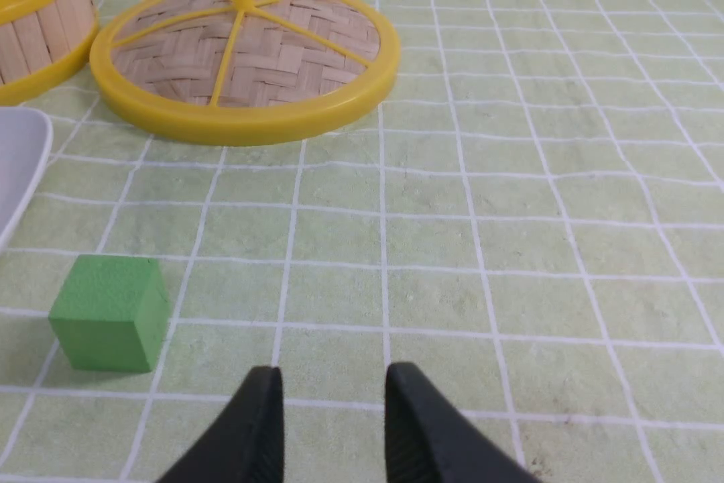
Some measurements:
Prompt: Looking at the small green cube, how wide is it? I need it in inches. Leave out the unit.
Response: 2.1

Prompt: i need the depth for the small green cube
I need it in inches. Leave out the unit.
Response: 9.4

